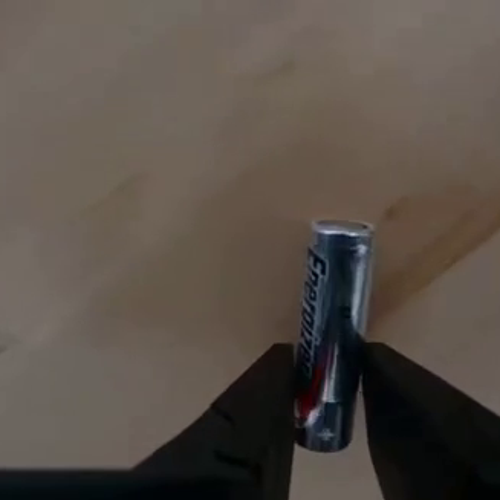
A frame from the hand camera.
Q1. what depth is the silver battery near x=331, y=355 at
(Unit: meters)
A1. The camera is 0.094 meters from the silver battery near x=331, y=355.

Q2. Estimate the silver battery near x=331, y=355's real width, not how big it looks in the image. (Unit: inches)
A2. Maybe 0.5 inches.

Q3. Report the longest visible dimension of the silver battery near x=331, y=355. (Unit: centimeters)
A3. It's 4.5 centimeters long.

